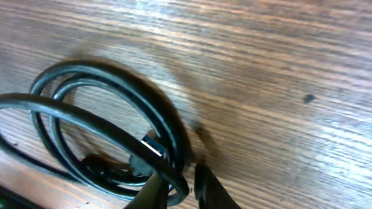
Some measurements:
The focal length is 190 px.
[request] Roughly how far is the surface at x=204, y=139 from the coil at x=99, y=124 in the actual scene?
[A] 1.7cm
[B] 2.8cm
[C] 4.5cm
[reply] C
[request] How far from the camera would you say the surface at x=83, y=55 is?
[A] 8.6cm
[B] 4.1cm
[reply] A
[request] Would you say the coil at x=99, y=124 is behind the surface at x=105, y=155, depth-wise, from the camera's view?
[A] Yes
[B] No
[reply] B
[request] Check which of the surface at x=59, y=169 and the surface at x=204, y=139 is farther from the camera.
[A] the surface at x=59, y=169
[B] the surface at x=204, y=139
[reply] A
